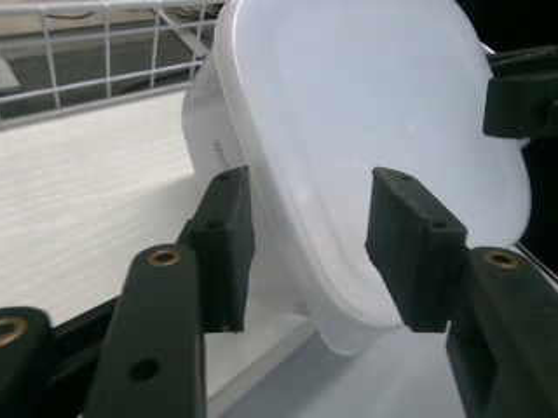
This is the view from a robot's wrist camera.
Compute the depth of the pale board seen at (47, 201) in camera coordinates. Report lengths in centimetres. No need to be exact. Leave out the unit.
16
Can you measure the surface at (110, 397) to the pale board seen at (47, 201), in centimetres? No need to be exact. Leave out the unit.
14
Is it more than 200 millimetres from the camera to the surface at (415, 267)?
no
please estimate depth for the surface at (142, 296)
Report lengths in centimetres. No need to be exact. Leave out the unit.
7
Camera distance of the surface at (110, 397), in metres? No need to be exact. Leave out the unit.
0.05
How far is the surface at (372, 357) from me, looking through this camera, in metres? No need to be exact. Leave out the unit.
0.38
